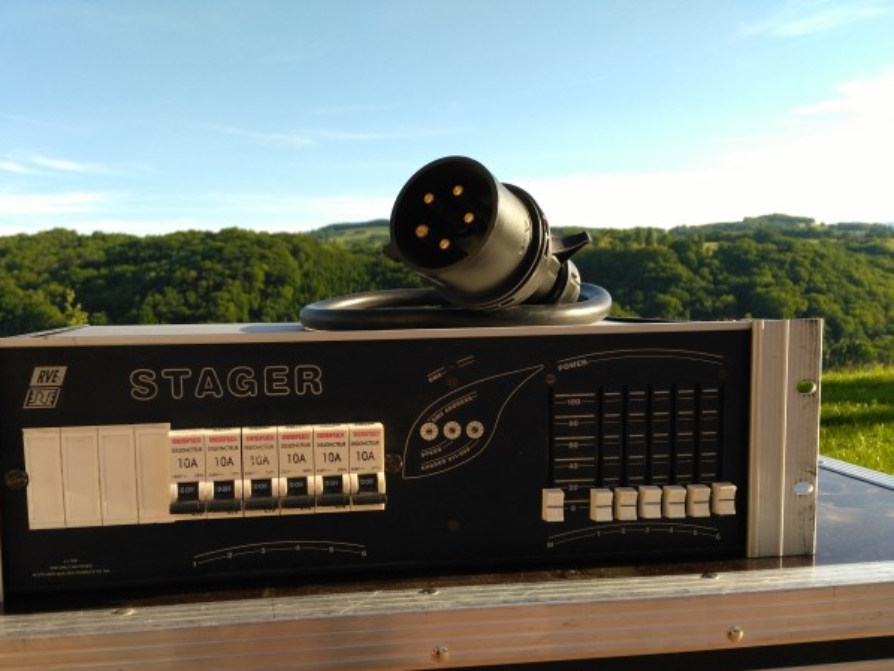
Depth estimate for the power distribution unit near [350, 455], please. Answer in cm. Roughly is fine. 54 centimeters.
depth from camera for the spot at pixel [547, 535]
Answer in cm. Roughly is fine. It's 56 centimeters away.
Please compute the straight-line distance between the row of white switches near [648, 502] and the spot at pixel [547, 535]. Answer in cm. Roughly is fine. Roughly 6 centimeters in a straight line.
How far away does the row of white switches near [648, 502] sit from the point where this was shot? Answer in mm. Somewhere near 557 millimeters.
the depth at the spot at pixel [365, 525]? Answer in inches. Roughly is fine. I'd estimate 22 inches.
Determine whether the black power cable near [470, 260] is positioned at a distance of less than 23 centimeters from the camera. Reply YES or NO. NO
